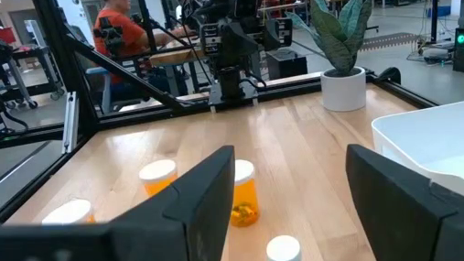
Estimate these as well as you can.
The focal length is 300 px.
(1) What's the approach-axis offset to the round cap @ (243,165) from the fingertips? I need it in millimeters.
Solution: It's 220 mm.
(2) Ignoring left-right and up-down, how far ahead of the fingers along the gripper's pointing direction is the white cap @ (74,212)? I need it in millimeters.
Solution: I'd say 166 mm.
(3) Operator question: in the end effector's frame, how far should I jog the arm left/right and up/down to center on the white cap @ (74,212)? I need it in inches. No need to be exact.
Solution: Move 9 in left and 6 in down.
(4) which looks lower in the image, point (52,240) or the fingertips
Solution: In the image, point (52,240) appears lower than the fingertips.
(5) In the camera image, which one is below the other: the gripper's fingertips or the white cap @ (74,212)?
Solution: In the camera image, the white cap @ (74,212) is below the gripper's fingertips.
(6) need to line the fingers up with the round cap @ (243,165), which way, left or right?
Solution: Should be left.
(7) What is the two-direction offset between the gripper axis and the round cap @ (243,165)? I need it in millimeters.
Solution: Move the gripper 42 mm left and 135 mm down.
